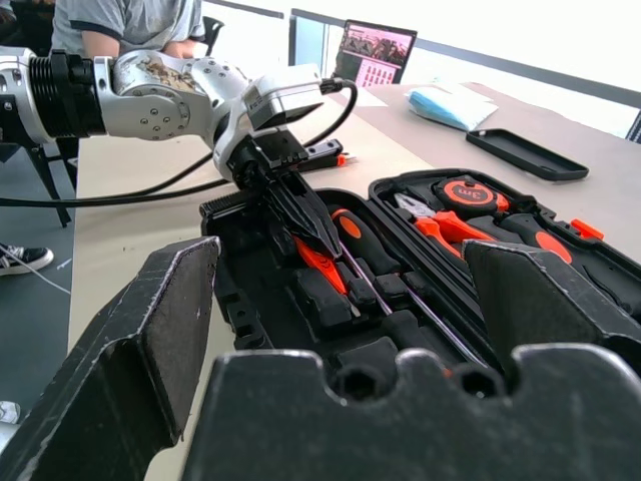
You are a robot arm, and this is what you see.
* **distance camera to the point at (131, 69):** 0.29 m.
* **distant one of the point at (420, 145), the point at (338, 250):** The point at (420, 145).
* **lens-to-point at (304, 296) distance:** 0.25 m.
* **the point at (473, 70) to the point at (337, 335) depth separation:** 0.73 m.
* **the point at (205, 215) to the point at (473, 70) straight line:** 0.90 m.
